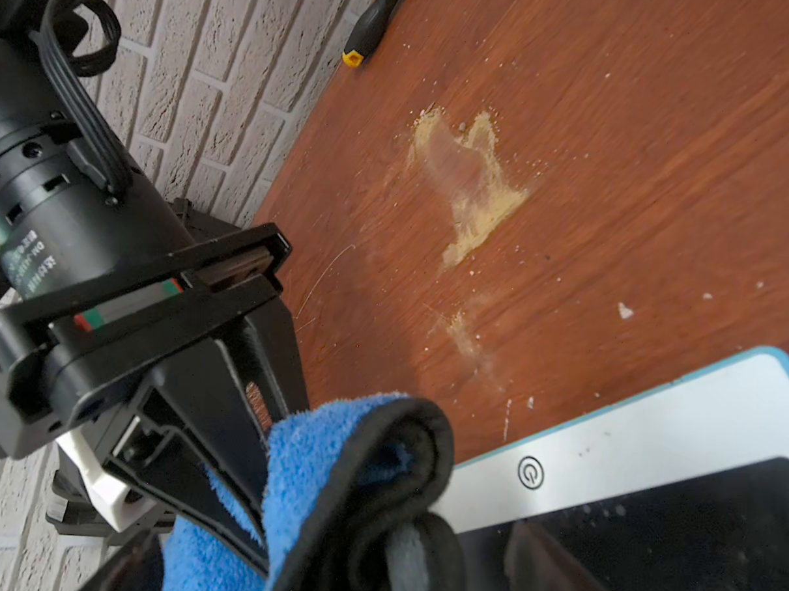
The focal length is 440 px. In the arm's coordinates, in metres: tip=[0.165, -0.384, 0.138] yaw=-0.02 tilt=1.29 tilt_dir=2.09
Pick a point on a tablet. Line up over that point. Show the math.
Tablet: pixel (705, 492)
Going straight down, the gripper lands at: (660, 541)
Error right in the picture ≈ 0.019 m
Error up in the picture ≈ 0.013 m
Picture right, in the arm's axes = (cos(yaw), sin(yaw)) = (cos(-0.02), sin(-0.02)) = (1.000, -0.020)
Picture up, in the arm's axes = (-sin(yaw), cos(yaw)) = (0.020, 1.000)
Move = error right × picture right + error up × picture up = 0.019 × (1.000, -0.020) + 0.013 × (0.020, 1.000) = (0.019, 0.013) m
Target = tip + move = (0.165, -0.384) + (0.019, 0.013) = (0.184, -0.371) m
Distance to move = √(0.019² + 0.013²) = 0.023 m
Already lined up (within 0.02 m)? 0.023 ≥ 0.02, so no
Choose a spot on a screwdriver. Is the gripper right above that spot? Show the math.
Screwdriver: pixel (371, 25)
Going straight down, the gripper lands at: (660, 541)
Error right in the picture ≈ -0.103 m
Error up in the picture ≈ 0.386 m
Picture right, in the arm's axes = (cos(yaw), sin(yaw)) = (cos(-0.02), sin(-0.02)) = (1.000, -0.020)
Picture up, in the arm's axes = (-sin(yaw), cos(yaw)) = (0.020, 1.000)
Move = error right × picture right + error up × picture up = -0.103 × (1.000, -0.020) + 0.386 × (0.020, 1.000) = (-0.095, 0.388) m
Target = tip + move = (0.165, -0.384) + (-0.095, 0.388) = (0.070, 0.004) m
Distance to move = √((-0.095)² + 0.388²) = 0.399 m
Lined up (within 0.02 m)? 0.399 ≥ 0.02, so no
